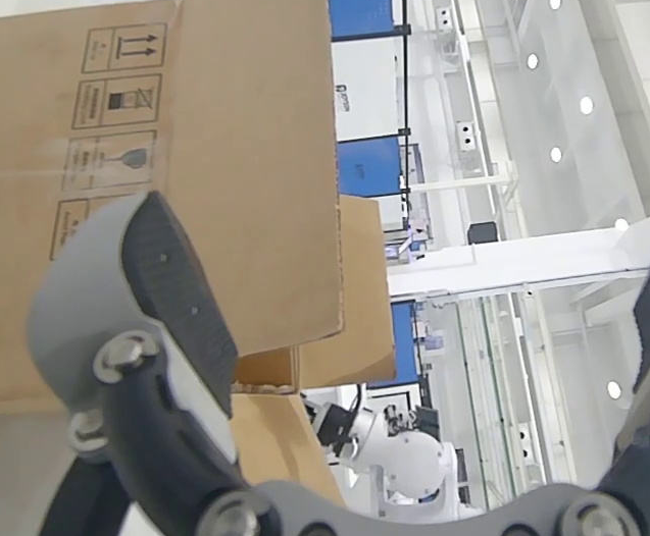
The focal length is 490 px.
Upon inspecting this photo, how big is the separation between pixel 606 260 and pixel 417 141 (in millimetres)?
3131

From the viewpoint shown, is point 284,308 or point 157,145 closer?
point 284,308

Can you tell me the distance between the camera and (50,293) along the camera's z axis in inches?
3.75

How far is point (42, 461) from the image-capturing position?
41.8cm

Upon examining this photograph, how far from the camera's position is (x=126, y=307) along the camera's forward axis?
0.092 metres

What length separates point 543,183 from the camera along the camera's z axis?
6.478m

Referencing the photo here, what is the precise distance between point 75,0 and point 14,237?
12.29 inches

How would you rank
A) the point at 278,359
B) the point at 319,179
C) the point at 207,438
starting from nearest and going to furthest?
the point at 207,438, the point at 319,179, the point at 278,359

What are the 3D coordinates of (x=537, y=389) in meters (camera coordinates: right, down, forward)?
(2.857, 1.678, 6.440)

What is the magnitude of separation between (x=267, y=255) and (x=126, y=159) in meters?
0.131

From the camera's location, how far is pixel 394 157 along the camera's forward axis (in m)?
4.419

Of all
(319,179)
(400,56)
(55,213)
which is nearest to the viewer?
(319,179)

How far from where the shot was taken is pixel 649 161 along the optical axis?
182.34 inches

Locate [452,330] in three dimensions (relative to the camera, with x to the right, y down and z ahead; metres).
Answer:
(1.887, 0.939, 7.187)

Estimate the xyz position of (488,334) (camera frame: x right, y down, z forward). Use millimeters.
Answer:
(2351, 983, 6931)

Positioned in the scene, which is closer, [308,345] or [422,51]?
[308,345]

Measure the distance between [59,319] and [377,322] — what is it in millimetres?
502

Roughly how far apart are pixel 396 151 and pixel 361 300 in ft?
12.863

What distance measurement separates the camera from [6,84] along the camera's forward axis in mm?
313

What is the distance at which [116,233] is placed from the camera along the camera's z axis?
0.099 m

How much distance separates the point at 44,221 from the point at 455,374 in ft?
23.797

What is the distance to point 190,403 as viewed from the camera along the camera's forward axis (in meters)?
0.090

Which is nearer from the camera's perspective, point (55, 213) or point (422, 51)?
point (55, 213)
